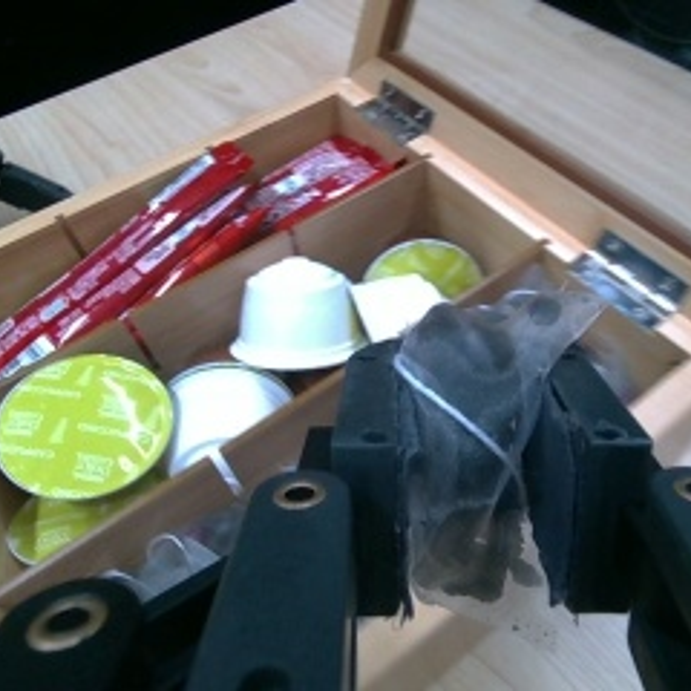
Question: Tell me how wide the metal hinge at x=617, y=272 is. Use inches.
Answer: 0.8 inches.

Question: What's the depth to the metal hinge at x=617, y=272?
(1) 3.3 inches
(2) 5.4 inches
(3) 8.8 inches
Answer: 3

